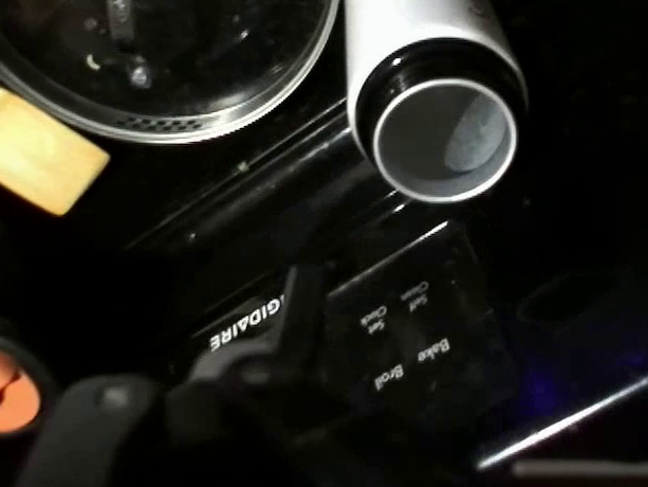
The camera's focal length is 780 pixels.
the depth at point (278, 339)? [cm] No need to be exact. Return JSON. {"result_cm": 13}
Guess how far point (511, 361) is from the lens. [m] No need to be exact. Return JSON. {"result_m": 0.30}
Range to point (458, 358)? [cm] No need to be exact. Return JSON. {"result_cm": 31}
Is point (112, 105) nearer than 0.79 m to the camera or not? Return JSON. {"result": true}
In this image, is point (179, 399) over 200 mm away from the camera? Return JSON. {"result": false}
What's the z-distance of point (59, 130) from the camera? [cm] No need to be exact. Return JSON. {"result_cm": 50}
